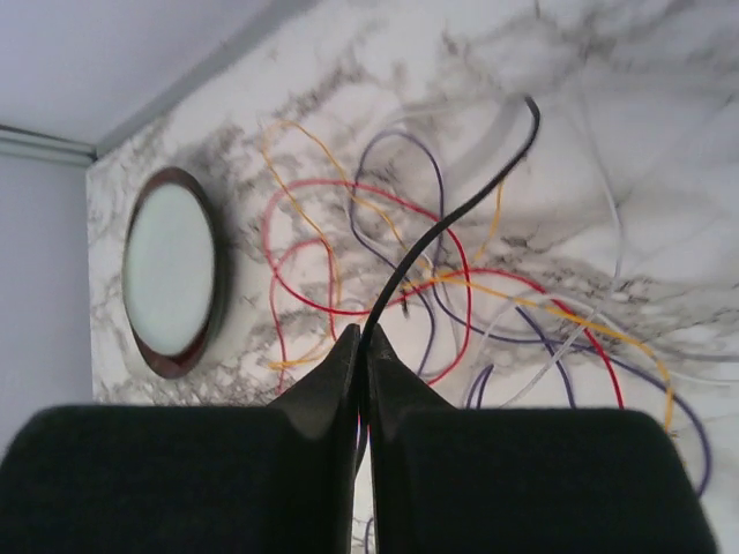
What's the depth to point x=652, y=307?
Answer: The distance between the lens and point x=652, y=307 is 18.5 centimeters.
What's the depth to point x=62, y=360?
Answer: The distance between the lens and point x=62, y=360 is 67.9 centimeters.
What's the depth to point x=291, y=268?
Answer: The distance between the lens and point x=291, y=268 is 34.5 centimeters.
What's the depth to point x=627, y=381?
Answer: The distance between the lens and point x=627, y=381 is 19.1 centimeters.
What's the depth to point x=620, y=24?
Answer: The distance between the lens and point x=620, y=24 is 19.2 centimeters.
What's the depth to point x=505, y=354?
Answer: The distance between the lens and point x=505, y=354 is 22.9 centimeters.
